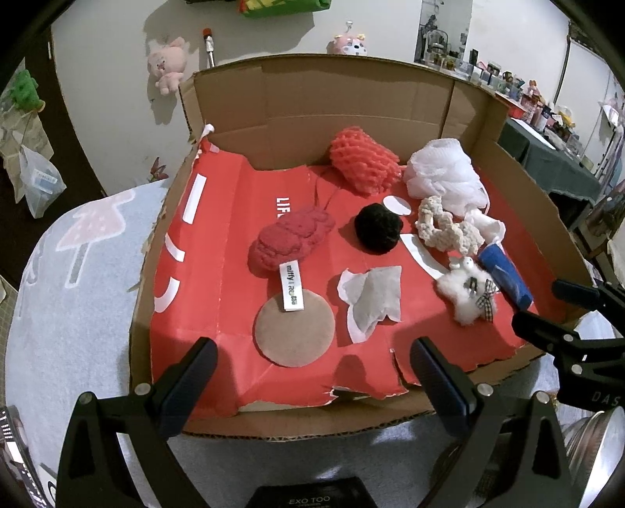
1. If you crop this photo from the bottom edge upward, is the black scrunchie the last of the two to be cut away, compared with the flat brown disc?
Yes.
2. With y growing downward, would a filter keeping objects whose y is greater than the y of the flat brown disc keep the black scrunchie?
No.
